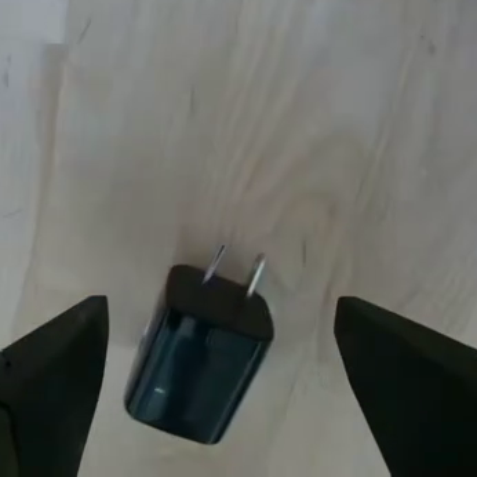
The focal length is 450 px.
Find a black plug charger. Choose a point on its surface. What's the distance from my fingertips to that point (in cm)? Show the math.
Where the fingertips would meet: pixel (221, 311), depth ≈ 11.0 cm
Black plug charger: pixel (200, 356), depth ≈ 11.5 cm
Forward = object depth - fingertip depth = 11.5 - 11.0 = 0.5 cm
Right of the fingertips ≈ -0.5 cm
Down from the fingertips ≈ 1.3 cm
Straight-line distance = sqrt(forward^2 + right^2 + down^2) = sqrt(0.5^2 + (-0.5)^2 + 1.3^2) = 1.5 cm
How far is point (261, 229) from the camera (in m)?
0.135
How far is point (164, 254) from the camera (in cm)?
13.9
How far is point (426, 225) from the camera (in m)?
0.131
